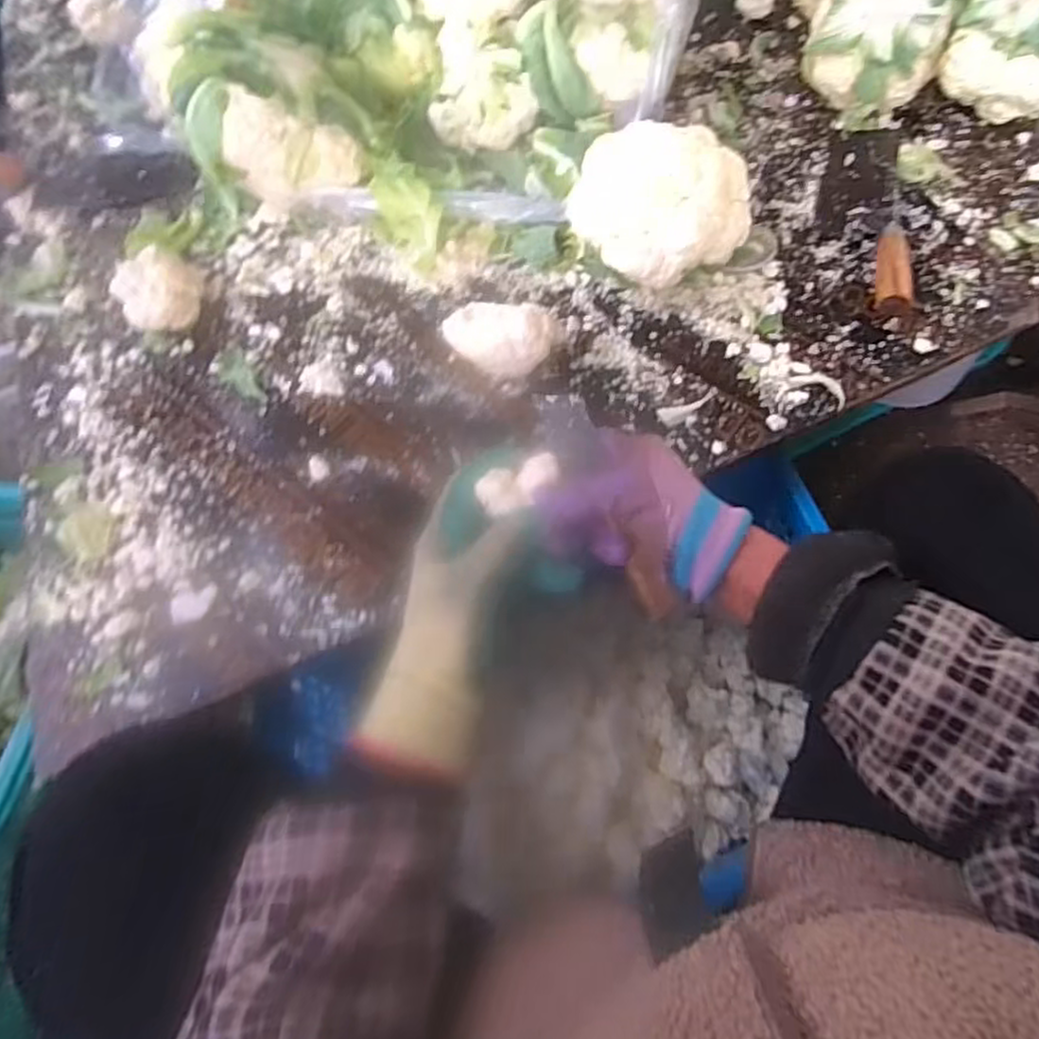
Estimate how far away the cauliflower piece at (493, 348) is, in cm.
65.0
